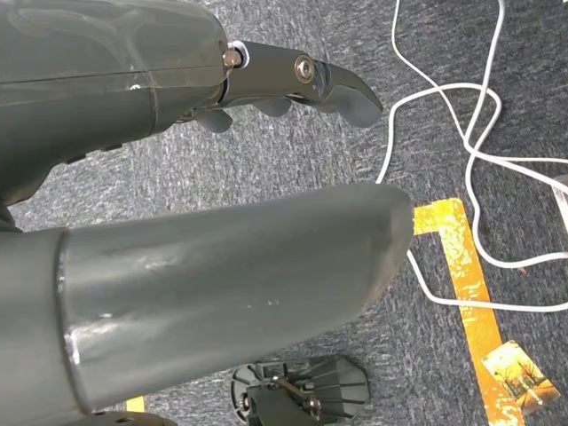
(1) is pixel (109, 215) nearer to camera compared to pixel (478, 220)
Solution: Nope.
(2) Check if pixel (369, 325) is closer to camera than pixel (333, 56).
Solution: Yep.
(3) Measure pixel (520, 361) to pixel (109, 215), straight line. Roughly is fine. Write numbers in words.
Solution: Eight hundred fifty-three millimetres.
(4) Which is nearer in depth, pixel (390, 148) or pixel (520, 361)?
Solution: Pixel (520, 361).
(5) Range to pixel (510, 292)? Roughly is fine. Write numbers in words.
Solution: Five hundred sixty-seven millimetres.
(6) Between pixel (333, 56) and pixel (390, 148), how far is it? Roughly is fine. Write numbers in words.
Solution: Two hundred twenty millimetres.
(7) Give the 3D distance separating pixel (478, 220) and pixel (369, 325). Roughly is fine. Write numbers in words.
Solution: Two hundred forty millimetres.
